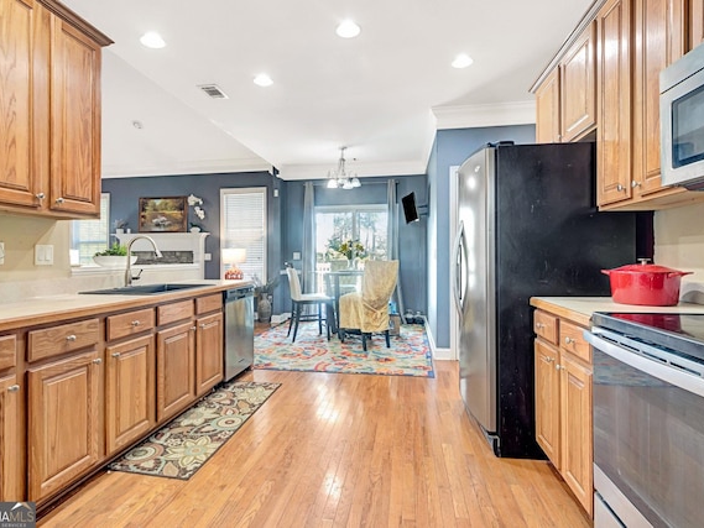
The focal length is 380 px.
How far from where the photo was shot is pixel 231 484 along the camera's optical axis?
6.14 ft

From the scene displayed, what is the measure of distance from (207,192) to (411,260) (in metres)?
3.75

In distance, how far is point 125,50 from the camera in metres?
2.86

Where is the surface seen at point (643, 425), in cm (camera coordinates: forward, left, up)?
(113, -86, -48)

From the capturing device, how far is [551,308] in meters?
1.85

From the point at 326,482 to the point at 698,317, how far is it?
1.70 m

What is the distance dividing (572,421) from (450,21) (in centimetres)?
247

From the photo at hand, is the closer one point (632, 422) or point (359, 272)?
point (632, 422)

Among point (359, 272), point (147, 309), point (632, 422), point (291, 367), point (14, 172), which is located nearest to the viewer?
point (632, 422)

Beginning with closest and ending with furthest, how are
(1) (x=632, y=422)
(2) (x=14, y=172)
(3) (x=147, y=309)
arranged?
(1) (x=632, y=422), (2) (x=14, y=172), (3) (x=147, y=309)

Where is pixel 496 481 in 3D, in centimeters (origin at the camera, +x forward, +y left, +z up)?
(190, -72, -108)

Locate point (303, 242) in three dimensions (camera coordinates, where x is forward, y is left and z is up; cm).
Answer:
(688, 87, 38)

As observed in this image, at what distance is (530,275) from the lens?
2.13m

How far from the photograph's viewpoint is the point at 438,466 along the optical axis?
2.03 m

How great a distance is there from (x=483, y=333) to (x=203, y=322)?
1.98 meters

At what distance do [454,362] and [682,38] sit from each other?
3.21 metres

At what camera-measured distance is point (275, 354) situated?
4.38m

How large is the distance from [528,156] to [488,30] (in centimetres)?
114

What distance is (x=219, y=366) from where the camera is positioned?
3.14 meters

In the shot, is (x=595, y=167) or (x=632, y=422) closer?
(x=632, y=422)

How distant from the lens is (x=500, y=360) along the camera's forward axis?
7.08 feet

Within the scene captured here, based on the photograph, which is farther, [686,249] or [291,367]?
[291,367]

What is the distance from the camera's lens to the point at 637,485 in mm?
1158
